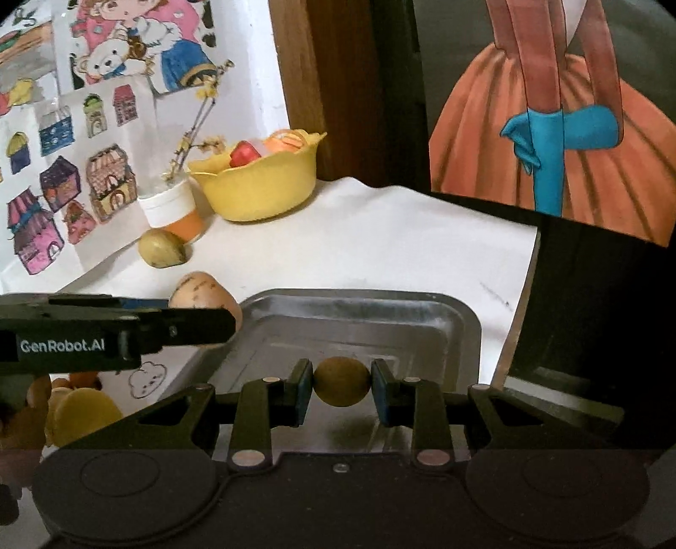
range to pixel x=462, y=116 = 53.3cm
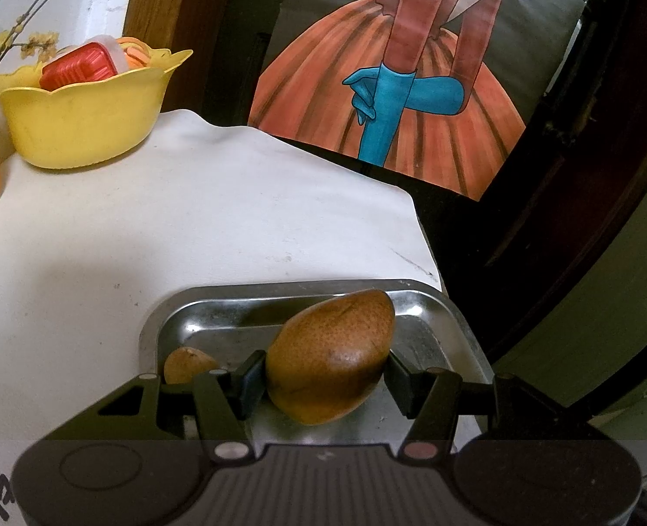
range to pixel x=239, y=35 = 46.9cm
